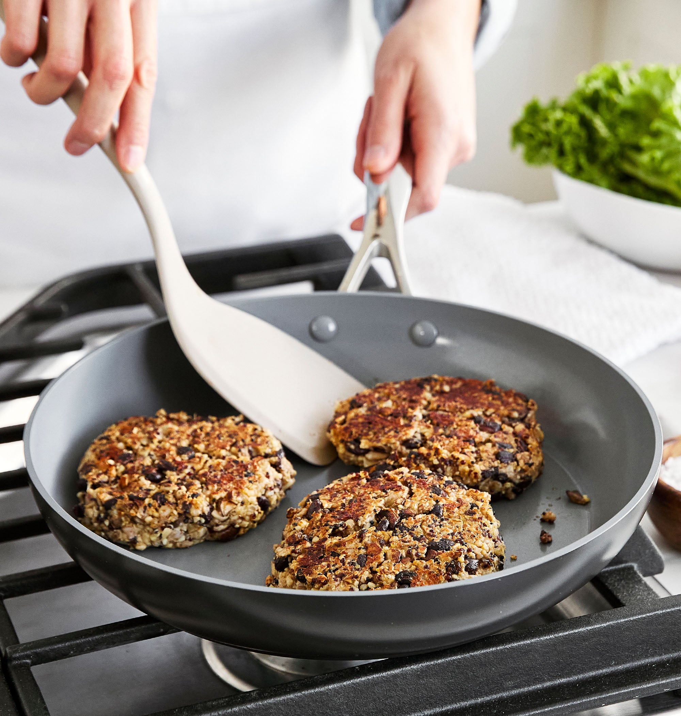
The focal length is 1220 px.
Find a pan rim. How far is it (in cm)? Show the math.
Location: (379, 591)
Edge pixels: (31, 480), (659, 458)
Span in the image = √((659 − 31)² + (480 − 458)²) = 628 px
Actual span ≈ 24.6 cm
Distance from the camera = focal length × actual span / span in the image = 1220 × 24.6 / 628 = 47.8 cm
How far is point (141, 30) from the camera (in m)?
0.635
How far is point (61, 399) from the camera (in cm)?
60.4
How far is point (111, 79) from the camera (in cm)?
60.2
